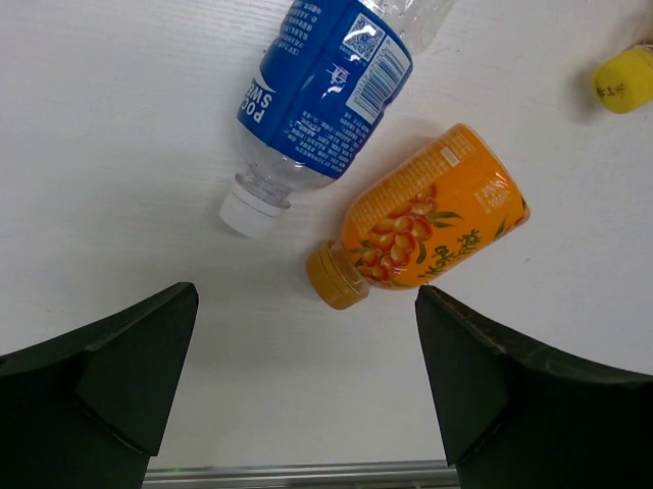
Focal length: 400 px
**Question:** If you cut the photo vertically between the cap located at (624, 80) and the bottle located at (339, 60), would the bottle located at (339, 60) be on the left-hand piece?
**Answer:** yes

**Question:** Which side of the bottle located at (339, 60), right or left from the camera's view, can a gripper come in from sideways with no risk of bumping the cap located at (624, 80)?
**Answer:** left

